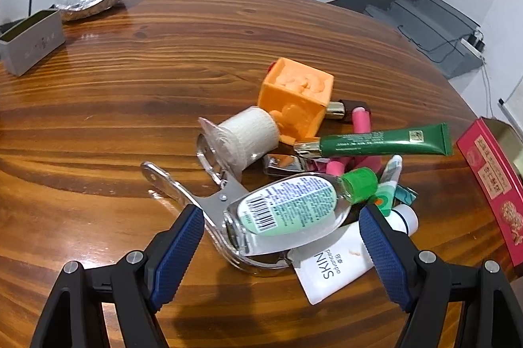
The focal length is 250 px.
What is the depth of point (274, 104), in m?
0.199
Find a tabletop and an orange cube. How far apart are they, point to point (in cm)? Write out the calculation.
Tabletop: at (98, 109), depth ≈ 19.2 cm
Orange cube: at (297, 100), depth ≈ 19.1 cm
Difference across the image ≈ 19.4 cm
Depth difference = 19.2 - 19.1 = 0.1 cm
Total distance = √(difference across the image² + depth difference²) = √(19.4² + 0.1²) = 19.4 cm
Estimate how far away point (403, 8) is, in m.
1.539
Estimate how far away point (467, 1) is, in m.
1.141
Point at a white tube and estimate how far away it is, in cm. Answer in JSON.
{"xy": [328, 264], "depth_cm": 14.7}
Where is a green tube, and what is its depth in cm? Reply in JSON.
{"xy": [380, 142], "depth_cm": 16.8}
